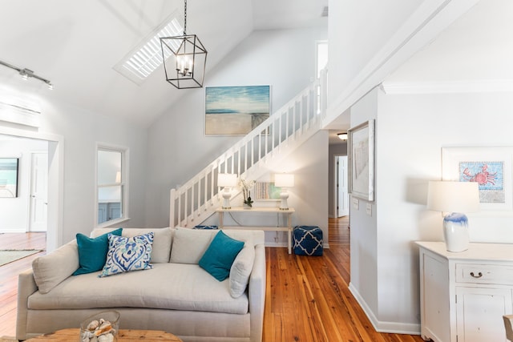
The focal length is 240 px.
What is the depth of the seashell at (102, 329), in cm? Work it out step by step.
Endpoints: (94, 333), (112, 326)
Physical size ~ 9.4 cm
Size in pixels = sqrt((112 - 94)**2 + (333 - 326)**2) = 19 px
Distance from the camera = focal length * physical size / size in pixels = 240 * 9.4 / 19 = 118.7 cm
